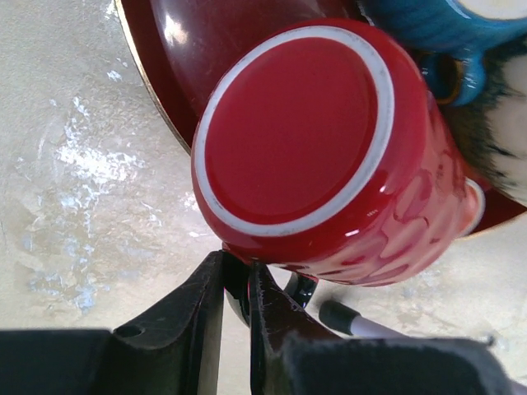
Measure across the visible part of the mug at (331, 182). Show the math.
Real span ≈ 9.5 cm
Endpoints: (259, 45), (384, 284)
Span in the image = √((384 − 259)² + (284 − 45)²) = 270 px
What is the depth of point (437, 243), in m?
0.124
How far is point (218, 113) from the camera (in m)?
0.120
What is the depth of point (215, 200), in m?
0.117
